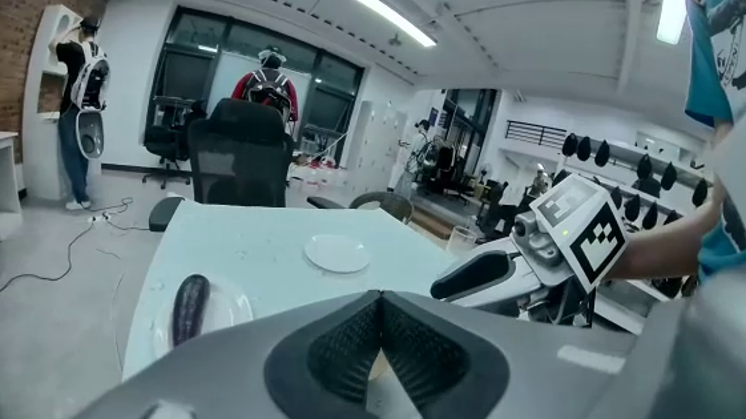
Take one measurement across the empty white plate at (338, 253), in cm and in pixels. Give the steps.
True span: about 15.0 cm
Opposite edges: (305, 254), (369, 254)
Span in pixels = 369 - 305 = 64 px
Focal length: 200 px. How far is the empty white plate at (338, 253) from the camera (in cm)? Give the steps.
Depth = focal length * true span / span in pixels = 200 * 15.0 / 64 = 46.9 cm
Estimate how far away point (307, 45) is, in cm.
306.2
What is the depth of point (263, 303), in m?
0.256
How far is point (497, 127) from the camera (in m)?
5.185
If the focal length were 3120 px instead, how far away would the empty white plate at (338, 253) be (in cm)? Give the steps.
Depth = focal length * true span / span in pixels = 3120 * 15.0 / 64 = 731.2 cm
